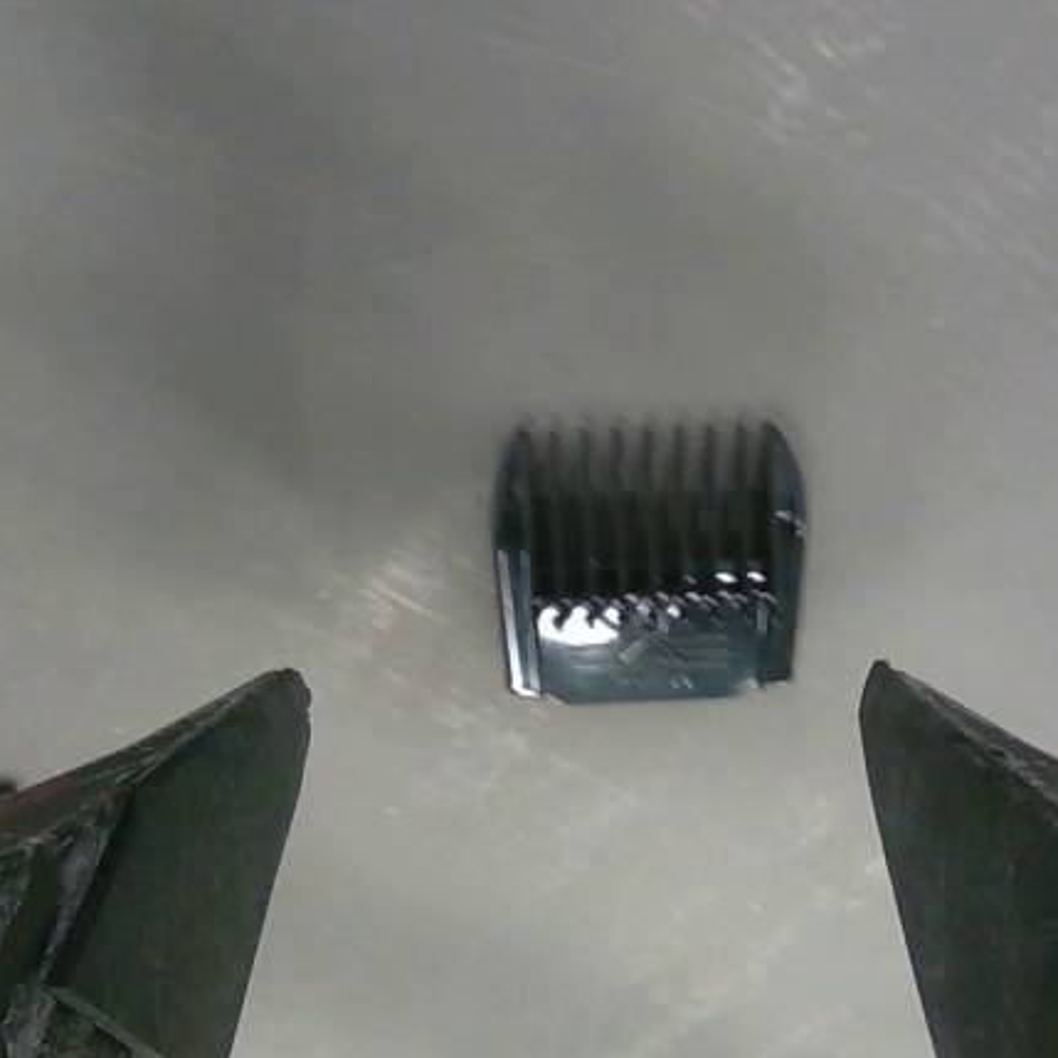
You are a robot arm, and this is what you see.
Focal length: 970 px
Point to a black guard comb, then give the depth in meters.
652,565, 0.154 metres
